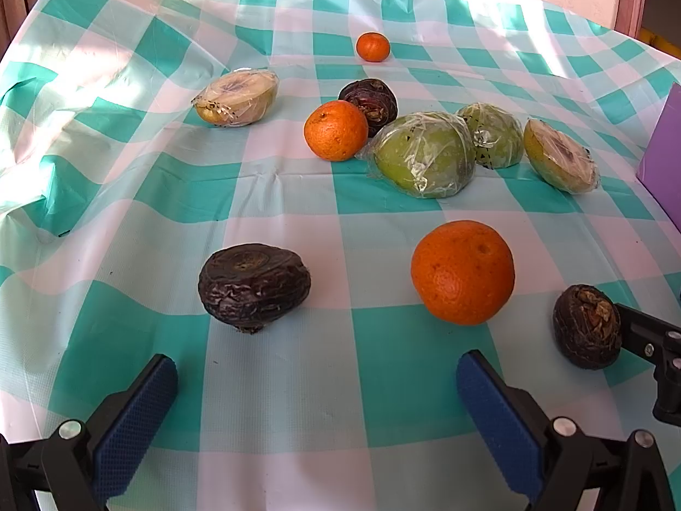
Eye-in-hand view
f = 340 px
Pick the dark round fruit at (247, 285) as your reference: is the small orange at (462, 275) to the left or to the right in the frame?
right
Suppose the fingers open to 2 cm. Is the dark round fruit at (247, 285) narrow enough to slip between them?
nope
